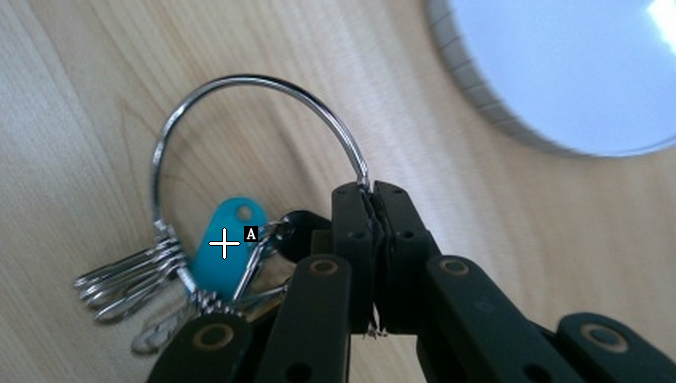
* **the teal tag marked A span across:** 1.9 centimeters
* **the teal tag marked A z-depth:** 13.5 centimeters
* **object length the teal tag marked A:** 3.9 centimeters
